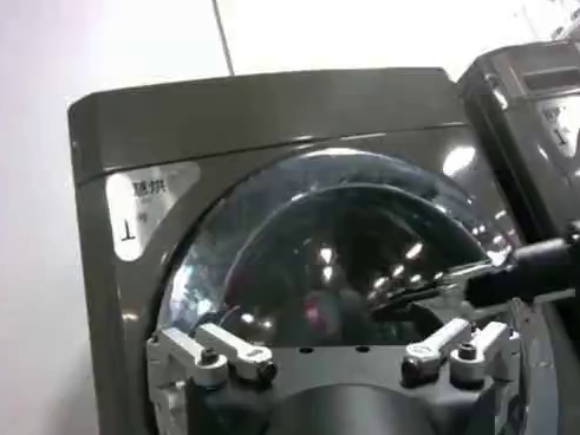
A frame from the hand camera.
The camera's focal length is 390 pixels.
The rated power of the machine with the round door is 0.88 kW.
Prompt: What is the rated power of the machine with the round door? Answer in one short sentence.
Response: Its rated power is 0.88 kW.

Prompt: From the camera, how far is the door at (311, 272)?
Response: ~57.0 cm

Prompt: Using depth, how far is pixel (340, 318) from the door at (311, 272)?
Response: ~8.0 cm

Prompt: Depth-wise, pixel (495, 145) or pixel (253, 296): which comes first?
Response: pixel (253, 296)

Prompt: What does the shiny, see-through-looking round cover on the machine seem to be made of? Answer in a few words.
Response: Glass or clear plastic

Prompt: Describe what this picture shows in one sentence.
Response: A robot gripper is in front of a dark grey machine with a shiny round door, which looks like a washer or dryer, with a similar machine partly visible at the right.

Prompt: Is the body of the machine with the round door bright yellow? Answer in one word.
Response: No

